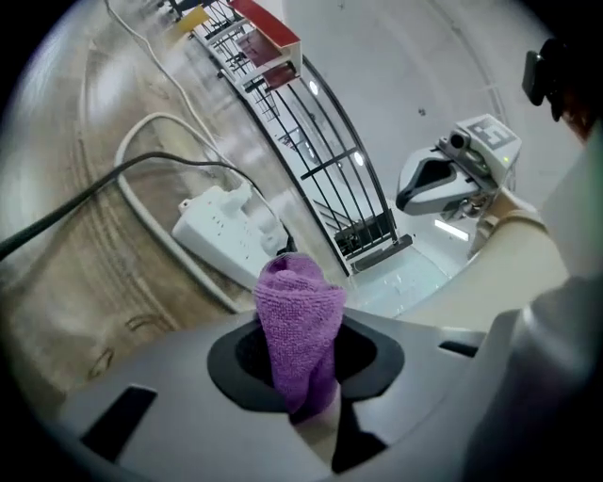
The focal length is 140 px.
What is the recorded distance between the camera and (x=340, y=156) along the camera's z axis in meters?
1.632

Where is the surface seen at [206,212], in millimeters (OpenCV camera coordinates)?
(-94, -24, 126)

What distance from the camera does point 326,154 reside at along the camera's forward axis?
1705 millimetres

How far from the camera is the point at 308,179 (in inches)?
72.16

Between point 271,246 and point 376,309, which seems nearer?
point 271,246

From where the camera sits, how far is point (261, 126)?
138.9cm

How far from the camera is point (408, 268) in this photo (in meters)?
3.476

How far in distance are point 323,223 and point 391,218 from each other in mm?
1057

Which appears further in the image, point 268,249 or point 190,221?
point 268,249

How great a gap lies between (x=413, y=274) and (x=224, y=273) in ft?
14.912

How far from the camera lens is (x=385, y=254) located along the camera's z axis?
2.138m

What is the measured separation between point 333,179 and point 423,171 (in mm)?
1903

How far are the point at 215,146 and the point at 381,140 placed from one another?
15.757 feet

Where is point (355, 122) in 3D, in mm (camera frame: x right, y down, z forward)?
(1597, -3349, 3418)

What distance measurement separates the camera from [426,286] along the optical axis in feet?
9.201

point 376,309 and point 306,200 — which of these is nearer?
point 306,200

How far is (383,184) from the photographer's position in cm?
407.9
